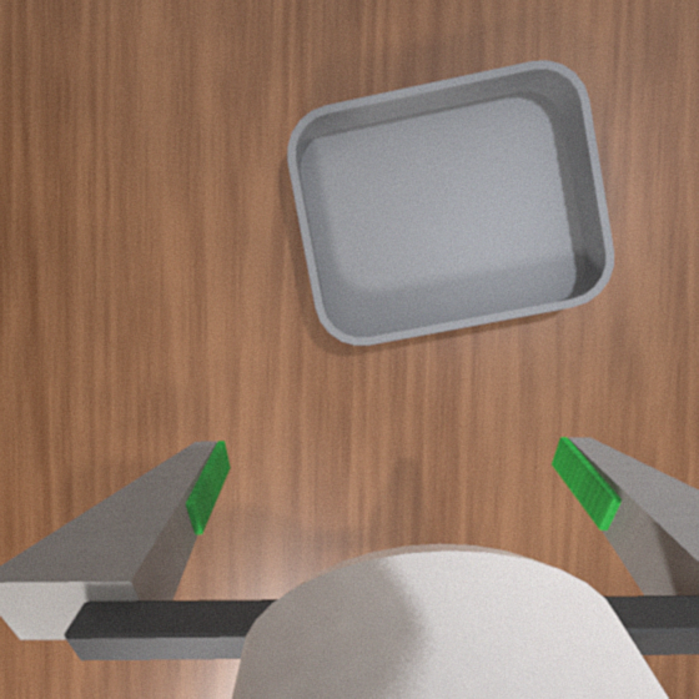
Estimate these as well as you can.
Estimate how far from the lens point (249, 528) is. Reply in plain English. Seen from the camera, point (249, 528) lies at a depth of 0.193 m.
Is it more than 0.09 m from the camera to point (214, 426)? (yes/no) yes
How far is it from the tray near (452, 204) over to point (249, 528)? Reply in plain English. From the tray near (452, 204) to point (249, 528) it is 0.215 m.
What's the camera's distance to the tray near (452, 204)? Reply in plain English. As far as I can tell, the tray near (452, 204) is 0.181 m from the camera.
Along the viewing direction, how far away is point (675, 78)? Reply in plain English. Measured from the camera, point (675, 78) is 0.178 m away.
From the camera, how far is point (112, 61)? Reply in plain English. Relative to the camera, point (112, 61) sits at a depth of 0.187 m.
How long would a straight line from point (430, 382) to point (630, 234) be? Reply in plain English. In the real scene, point (430, 382) and point (630, 234) are separated by 0.135 m, point to point.
